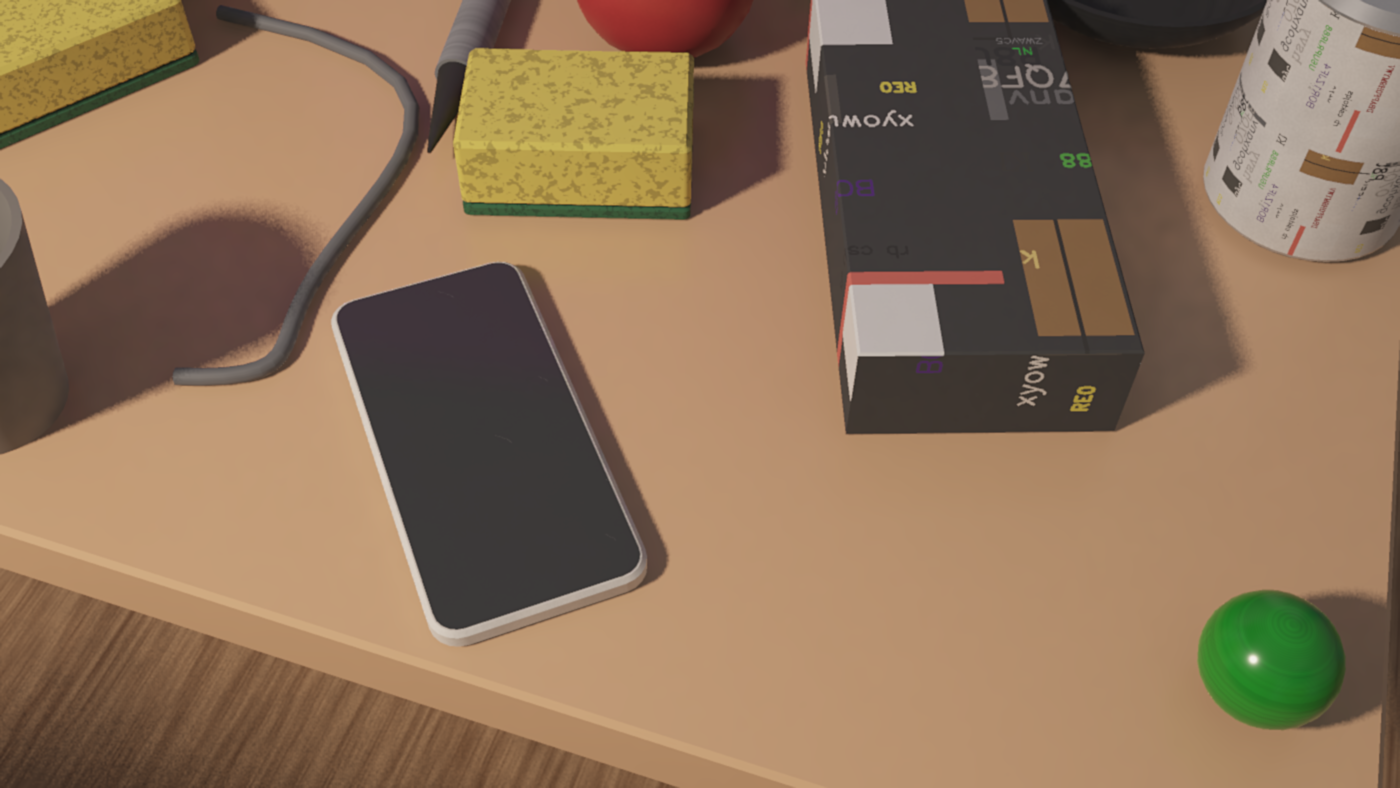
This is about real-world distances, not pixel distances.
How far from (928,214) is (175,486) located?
265mm

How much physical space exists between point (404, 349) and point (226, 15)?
21.1 centimetres

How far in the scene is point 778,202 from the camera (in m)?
0.566

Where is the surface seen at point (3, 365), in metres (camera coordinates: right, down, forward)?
(-0.215, -0.009, 0.456)

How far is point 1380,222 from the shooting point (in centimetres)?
53.3

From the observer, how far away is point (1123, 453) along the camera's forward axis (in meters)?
0.494

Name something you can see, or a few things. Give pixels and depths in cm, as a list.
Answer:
- box (963, 223): 50.0 cm
- ball (1271, 659): 40.6 cm

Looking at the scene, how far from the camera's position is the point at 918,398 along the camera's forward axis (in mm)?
481

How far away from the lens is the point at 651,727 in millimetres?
430

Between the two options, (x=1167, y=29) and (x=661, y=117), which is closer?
(x=661, y=117)

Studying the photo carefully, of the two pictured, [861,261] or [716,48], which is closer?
[861,261]

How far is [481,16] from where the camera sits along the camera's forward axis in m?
0.605

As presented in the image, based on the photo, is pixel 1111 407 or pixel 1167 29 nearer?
pixel 1111 407

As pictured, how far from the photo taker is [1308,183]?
52.0 centimetres

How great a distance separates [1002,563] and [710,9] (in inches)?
9.75

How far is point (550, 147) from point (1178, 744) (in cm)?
29.0

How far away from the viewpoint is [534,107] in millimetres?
542

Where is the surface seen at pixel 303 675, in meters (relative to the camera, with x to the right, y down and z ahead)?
(-0.313, 0.222, 1.163)
